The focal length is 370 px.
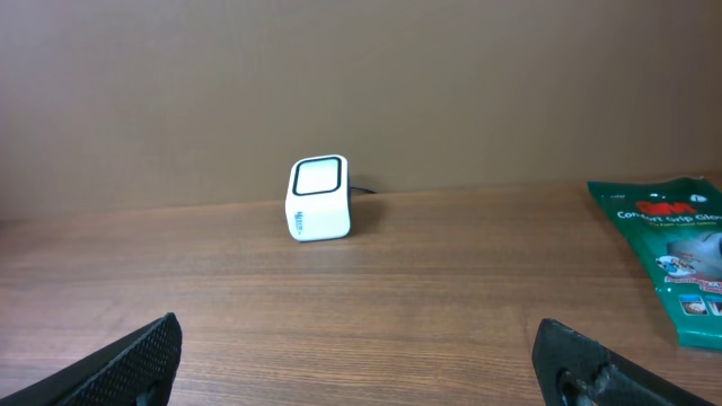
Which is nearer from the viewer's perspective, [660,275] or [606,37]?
[660,275]

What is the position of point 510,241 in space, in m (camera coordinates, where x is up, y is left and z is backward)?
(-0.050, -0.188, -0.450)

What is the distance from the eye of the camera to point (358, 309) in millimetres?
383

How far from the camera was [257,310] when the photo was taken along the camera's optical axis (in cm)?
40.6

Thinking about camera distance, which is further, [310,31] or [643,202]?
[310,31]

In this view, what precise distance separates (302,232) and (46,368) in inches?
12.22

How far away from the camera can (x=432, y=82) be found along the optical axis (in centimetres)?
54.6

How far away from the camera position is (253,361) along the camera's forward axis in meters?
0.341

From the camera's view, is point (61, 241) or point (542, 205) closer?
point (542, 205)

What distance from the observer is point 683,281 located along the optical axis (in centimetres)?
32.7

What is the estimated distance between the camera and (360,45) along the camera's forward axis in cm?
53.9

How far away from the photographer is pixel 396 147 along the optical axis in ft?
1.975

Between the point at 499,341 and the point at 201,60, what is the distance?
1.917 feet

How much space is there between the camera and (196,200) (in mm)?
721

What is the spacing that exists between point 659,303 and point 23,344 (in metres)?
0.661

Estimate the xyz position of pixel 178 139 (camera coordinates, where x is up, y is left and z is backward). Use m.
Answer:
(0.114, 0.327, -0.667)

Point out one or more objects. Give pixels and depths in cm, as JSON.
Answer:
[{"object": "scanner", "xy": [318, 197], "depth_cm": 50.8}, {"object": "packet", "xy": [675, 245], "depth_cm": 37.5}]

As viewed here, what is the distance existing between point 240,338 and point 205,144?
16.17 inches
